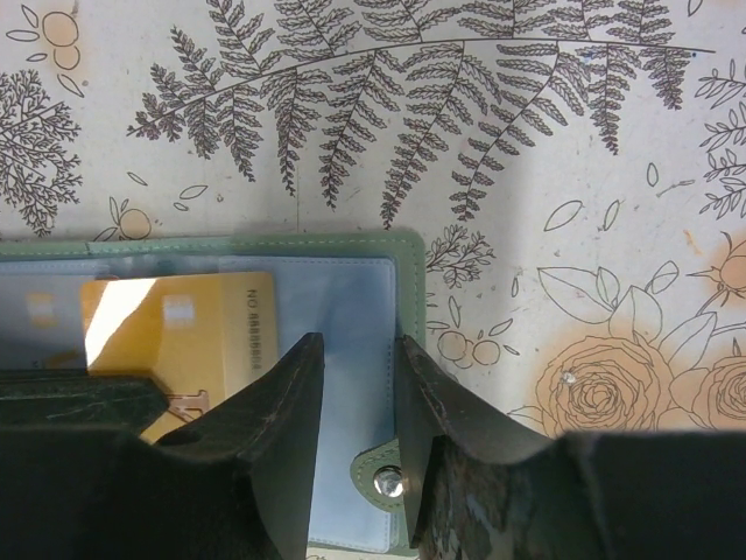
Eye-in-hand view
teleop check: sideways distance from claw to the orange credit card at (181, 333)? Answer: Roughly 0.052 metres left for the orange credit card at (181, 333).
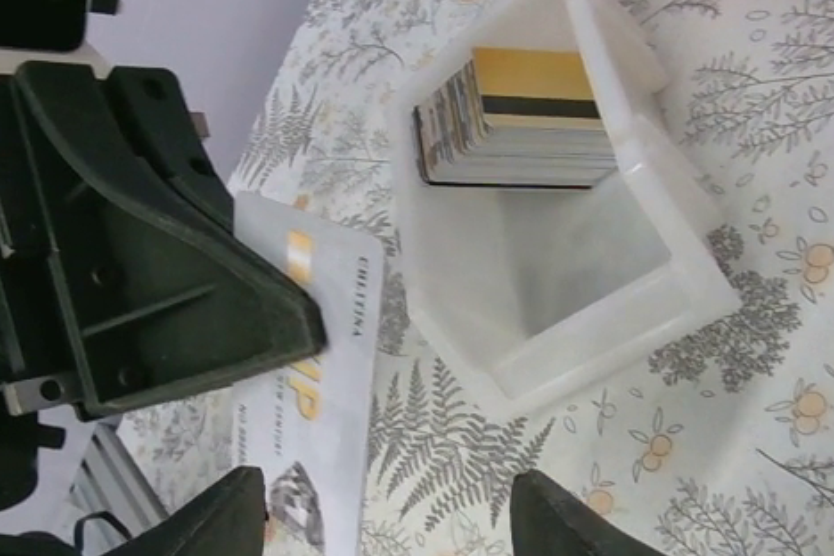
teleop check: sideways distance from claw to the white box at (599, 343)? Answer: Roughly 0.086 metres right for the white box at (599, 343).
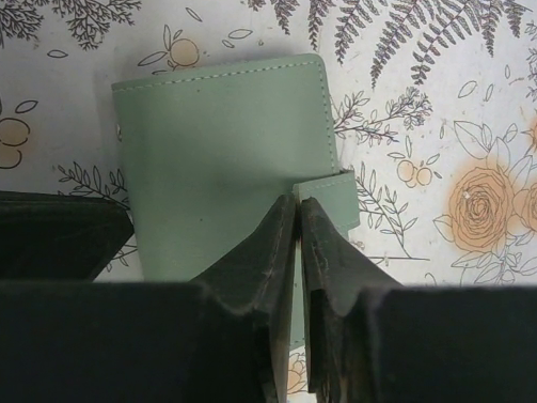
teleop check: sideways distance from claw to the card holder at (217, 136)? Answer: Roughly 0.026 metres left for the card holder at (217, 136).
